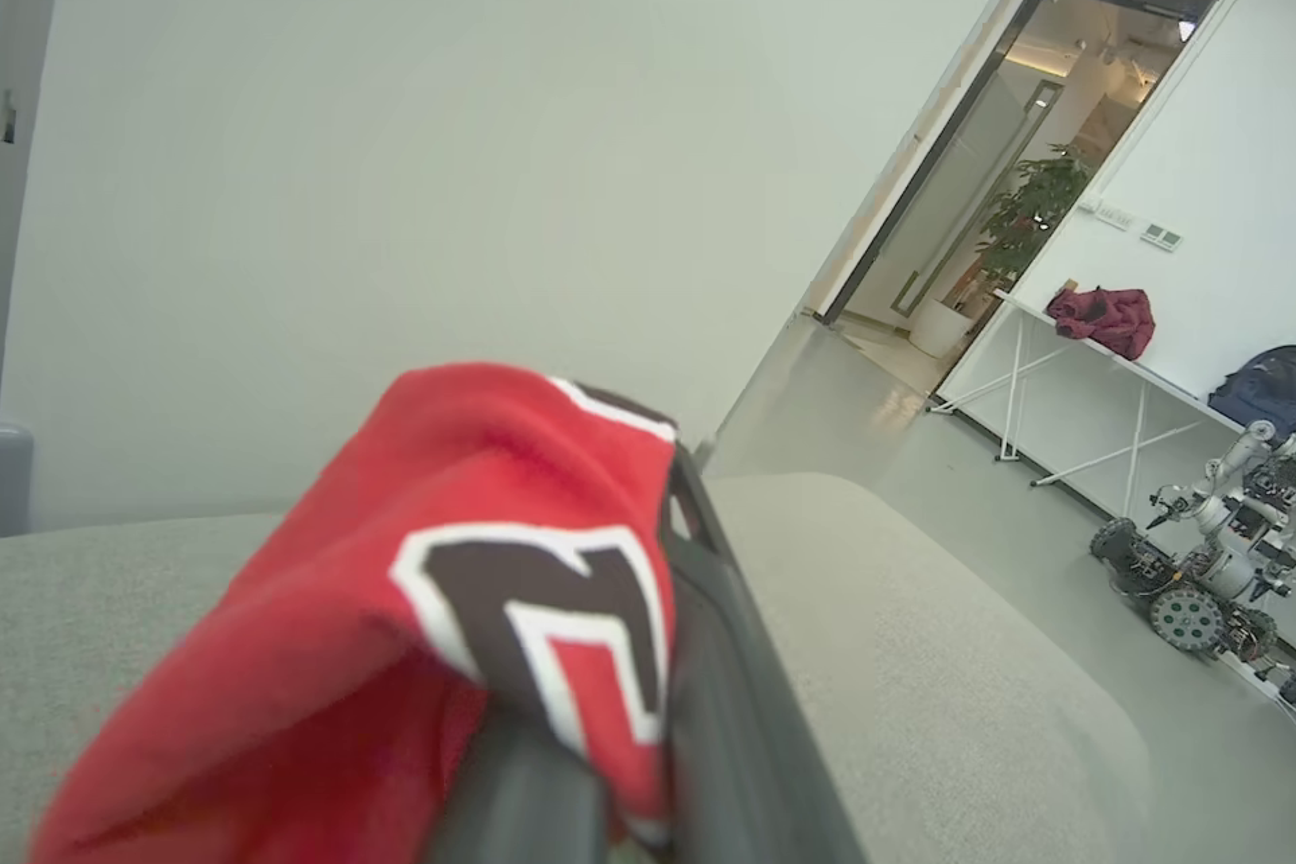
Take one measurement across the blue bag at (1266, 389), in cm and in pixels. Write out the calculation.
Real span: about 35.2 cm
Edges: (1247, 426), (1291, 344)
Span in the image = sqrt((1291 - 1247)^2 + (426 - 344)^2) = 93 px
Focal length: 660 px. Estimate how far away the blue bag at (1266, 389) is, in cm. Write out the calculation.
Distance = focal length * real span / span in the image = 660 * 35.2 / 93 = 249.8 cm
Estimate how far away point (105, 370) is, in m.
0.548
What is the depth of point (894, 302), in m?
4.423
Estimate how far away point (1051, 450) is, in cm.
328.1
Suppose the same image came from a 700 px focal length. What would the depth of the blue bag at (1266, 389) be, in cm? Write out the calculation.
Distance = focal length * real span / span in the image = 700 * 35.2 / 93 = 264.9 cm
